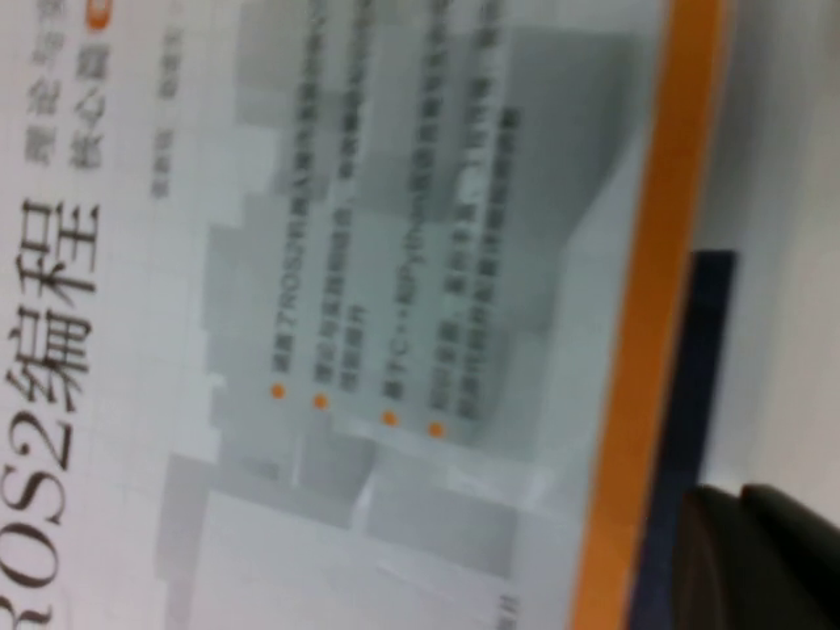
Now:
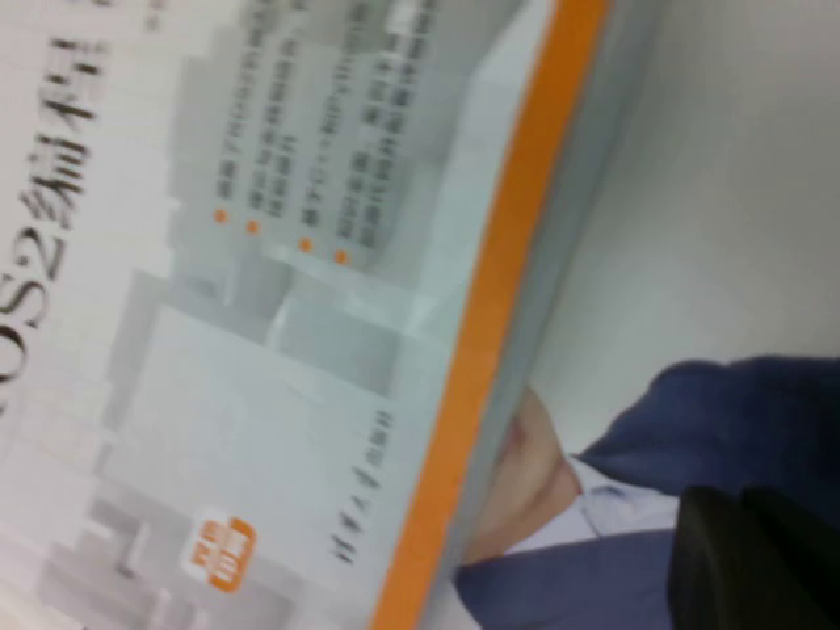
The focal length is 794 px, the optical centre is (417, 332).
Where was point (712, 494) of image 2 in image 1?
on the gripper
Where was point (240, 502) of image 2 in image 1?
out of view
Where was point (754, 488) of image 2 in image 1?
on the gripper
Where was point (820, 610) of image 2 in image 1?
on the gripper
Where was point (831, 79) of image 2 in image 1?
out of view
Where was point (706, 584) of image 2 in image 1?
on the gripper
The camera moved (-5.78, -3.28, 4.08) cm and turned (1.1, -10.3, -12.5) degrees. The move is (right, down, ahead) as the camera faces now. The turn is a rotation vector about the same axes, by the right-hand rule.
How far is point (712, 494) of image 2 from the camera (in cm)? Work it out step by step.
In image 1: it moves with the camera, so can't triangulate
Depth ~ 11.2 cm
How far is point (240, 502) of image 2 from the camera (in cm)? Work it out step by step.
In image 1: out of view, so can't triangulate
Depth ~ 16.6 cm
